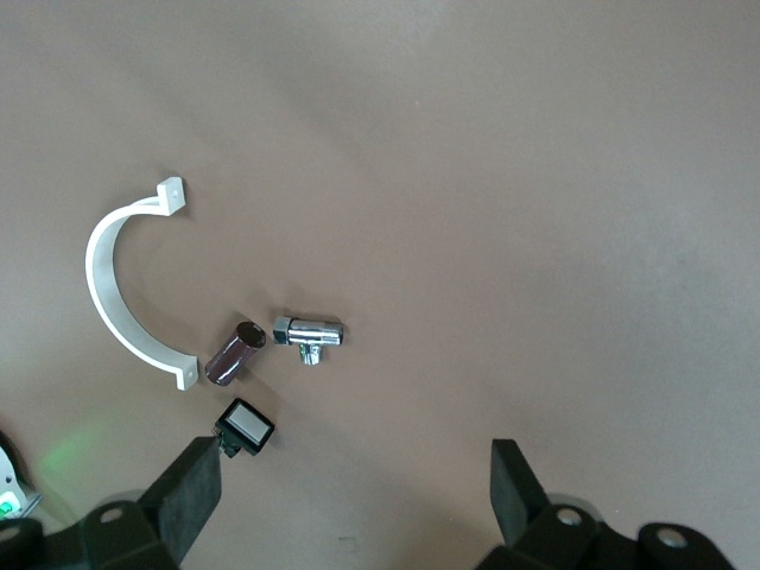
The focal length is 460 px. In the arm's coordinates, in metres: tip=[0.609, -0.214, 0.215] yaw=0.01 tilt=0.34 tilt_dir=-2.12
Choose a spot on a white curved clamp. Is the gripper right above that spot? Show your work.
White curved clamp: at (105, 283)
Spot straight below the gripper: (421, 267)
Offset right in the image ≈ -0.291 m
Offset up in the image ≈ -0.026 m
Image right, in the arm's axes = (cos(yaw), sin(yaw)) = (cos(0.01), sin(0.01)) = (1.000, 0.010)
Image up, in the arm's axes = (-sin(yaw), cos(yaw)) = (-0.010, 1.000)
Move = offset right × image right + offset up × image up = -0.291 × (1.000, 0.010) + (-0.026) × (-0.010, 1.000) = (-0.291, -0.029) m
New position = tip + move = (0.609, -0.214) + (-0.291, -0.029) = (0.318, -0.243) m
Length of the move = √((-0.291)² + (-0.029)²) = 0.292 m
Lined up (within 0.02 m)? 0.292 ≥ 0.02, so no
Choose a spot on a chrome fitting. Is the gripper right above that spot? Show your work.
Chrome fitting: at (309, 334)
Spot straight below the gripper: (421, 267)
Offset right in the image ≈ -0.093 m
Offset up in the image ≈ -0.058 m
Image right, in the arm's axes = (cos(yaw), sin(yaw)) = (cos(0.01), sin(0.01)) = (1.000, 0.010)
Image up, in the arm's axes = (-sin(yaw), cos(yaw)) = (-0.010, 1.000)
Move = offset right × image right + offset up × image up = -0.093 × (1.000, 0.010) + (-0.058) × (-0.010, 1.000) = (-0.092, -0.059) m
New position = tip + move = (0.609, -0.214) + (-0.092, -0.059) = (0.517, -0.273) m
Length of the move = √((-0.092)² + (-0.059)²) = 0.109 m
Lined up (within 0.02 m)? 0.109 ≥ 0.02, so no
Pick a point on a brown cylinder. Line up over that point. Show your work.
Brown cylinder: at (234, 353)
Spot straight below the gripper: (421, 267)
Offset right in the image ≈ -0.162 m
Offset up in the image ≈ -0.079 m
Image right, in the arm's axes = (cos(yaw), sin(yaw)) = (cos(0.01), sin(0.01)) = (1.000, 0.010)
Image up, in the arm's axes = (-sin(yaw), cos(yaw)) = (-0.010, 1.000)
Move = offset right × image right + offset up × image up = -0.162 × (1.000, 0.010) + (-0.079) × (-0.010, 1.000) = (-0.161, -0.081) m
New position = tip + move = (0.609, -0.214) + (-0.161, -0.081) = (0.448, -0.295) m
Length of the move = √((-0.161)² + (-0.081)²) = 0.180 m
Lined up already (within 0.02 m)? 0.180 ≥ 0.02, so no
